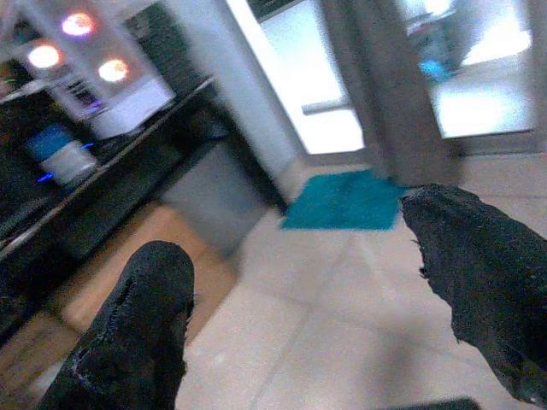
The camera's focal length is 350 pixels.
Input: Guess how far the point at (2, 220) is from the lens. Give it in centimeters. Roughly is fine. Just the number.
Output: 86
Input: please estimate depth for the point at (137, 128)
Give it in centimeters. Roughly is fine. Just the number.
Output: 105
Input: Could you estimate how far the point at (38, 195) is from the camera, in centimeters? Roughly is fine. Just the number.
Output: 89
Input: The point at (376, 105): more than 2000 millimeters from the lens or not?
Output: Nope
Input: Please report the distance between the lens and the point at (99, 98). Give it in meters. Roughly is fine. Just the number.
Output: 0.98
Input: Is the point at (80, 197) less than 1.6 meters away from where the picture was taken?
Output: Yep
